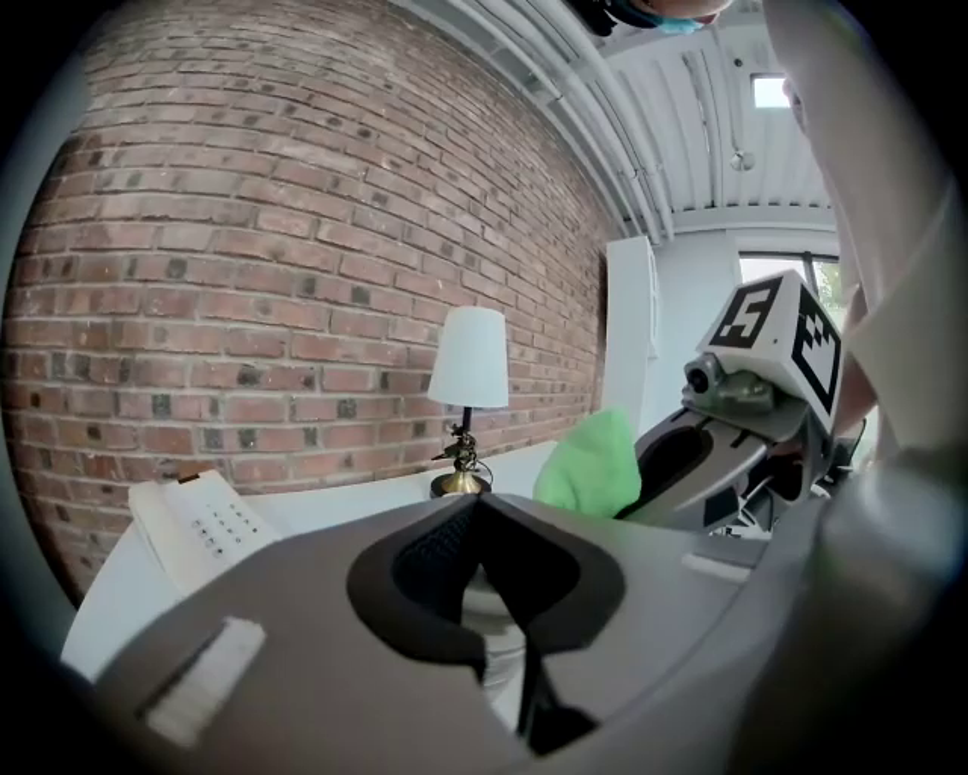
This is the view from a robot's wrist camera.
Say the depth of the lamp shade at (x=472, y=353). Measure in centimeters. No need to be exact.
about 39cm

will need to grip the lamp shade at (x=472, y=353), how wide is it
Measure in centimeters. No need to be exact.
about 13cm

